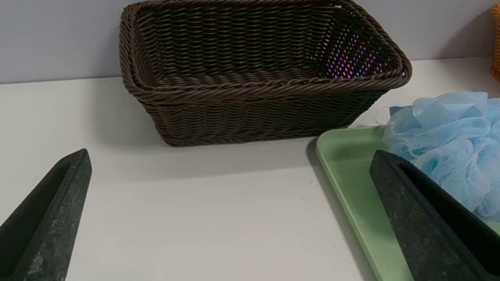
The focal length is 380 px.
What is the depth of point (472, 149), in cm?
29.4
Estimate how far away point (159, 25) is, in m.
0.483
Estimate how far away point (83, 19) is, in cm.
48.4
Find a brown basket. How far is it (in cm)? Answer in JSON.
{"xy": [261, 67], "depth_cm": 53.7}
